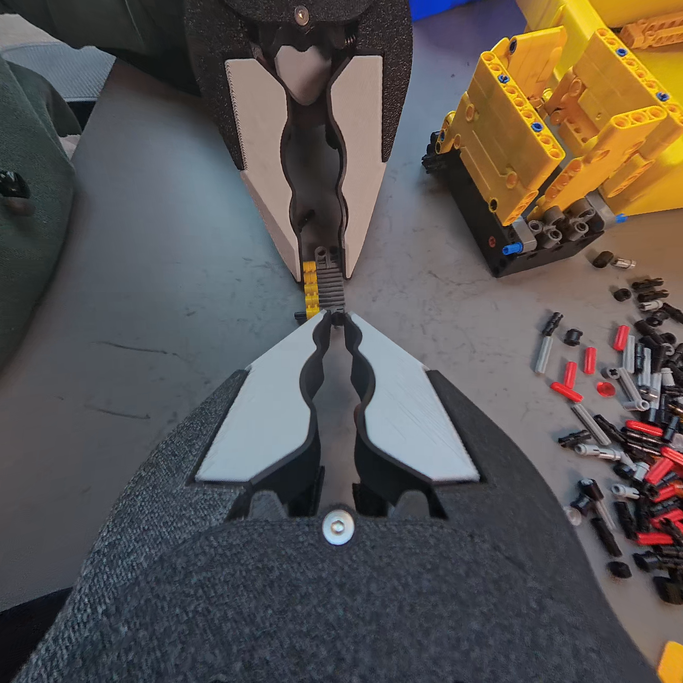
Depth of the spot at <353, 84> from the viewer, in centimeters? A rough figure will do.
13 cm
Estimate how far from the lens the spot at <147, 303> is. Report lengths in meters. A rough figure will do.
0.18 m
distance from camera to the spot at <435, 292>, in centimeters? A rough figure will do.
18 cm
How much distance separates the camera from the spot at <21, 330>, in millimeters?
170 mm
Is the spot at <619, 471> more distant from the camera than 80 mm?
yes
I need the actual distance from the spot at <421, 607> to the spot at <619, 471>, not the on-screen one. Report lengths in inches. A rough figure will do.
7 in
